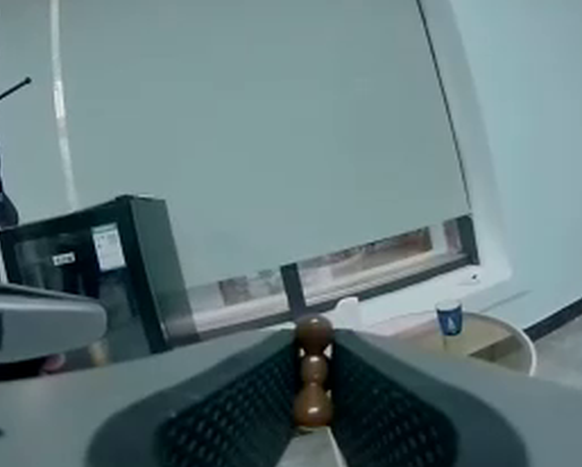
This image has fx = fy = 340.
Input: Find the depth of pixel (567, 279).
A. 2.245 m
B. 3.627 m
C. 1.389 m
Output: C
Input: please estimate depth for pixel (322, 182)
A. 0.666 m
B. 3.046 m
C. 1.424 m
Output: C
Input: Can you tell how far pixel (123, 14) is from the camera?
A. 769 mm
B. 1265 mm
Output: B
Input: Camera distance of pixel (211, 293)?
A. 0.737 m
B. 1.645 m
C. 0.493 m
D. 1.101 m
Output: B
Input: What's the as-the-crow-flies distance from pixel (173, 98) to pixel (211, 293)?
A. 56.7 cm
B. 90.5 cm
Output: B
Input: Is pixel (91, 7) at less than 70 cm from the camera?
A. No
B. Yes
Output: A
